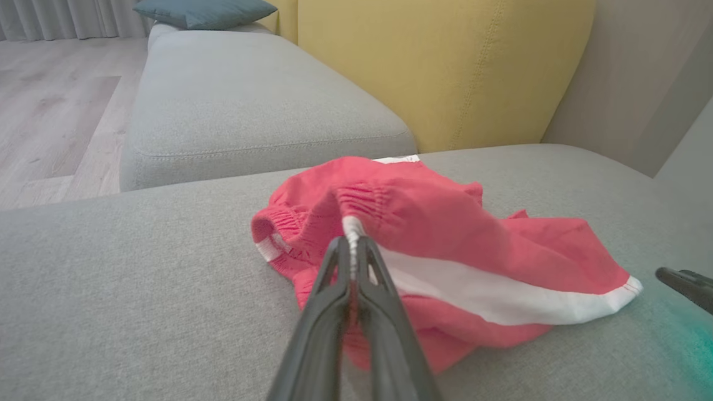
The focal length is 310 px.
[request] Say which is more distant from the camera: point (x=669, y=332) or point (x=407, y=40).
(a) point (x=669, y=332) (b) point (x=407, y=40)
[reply] (b) point (x=407, y=40)
[request] Tell me if point (x=191, y=205) is nearer to the camera than 50 cm.
(a) Yes (b) No
[reply] (a) Yes
[request] Please estimate how far point (x=669, y=332) lies from point (x=407, y=40).
(a) 110.8 cm (b) 42.5 cm (c) 68.6 cm (d) 178.8 cm
[reply] (c) 68.6 cm
[request] How much distance separates the camera from point (x=655, y=362)?
(a) 13.4 cm (b) 21.1 cm (c) 33.2 cm (d) 8.5 cm
[reply] (b) 21.1 cm
[request] camera to point (x=238, y=76) distance pls
(a) 70.9 cm (b) 37.6 cm
[reply] (a) 70.9 cm
[request] depth from camera for point (x=64, y=136)
(a) 13.1 cm (b) 113.6 cm (c) 55.3 cm (d) 26.9 cm
[reply] (b) 113.6 cm
[request] How far does point (x=636, y=210) lie from the point of view of this shot?
(a) 14.4 cm (b) 23.7 cm (c) 39.0 cm
[reply] (c) 39.0 cm
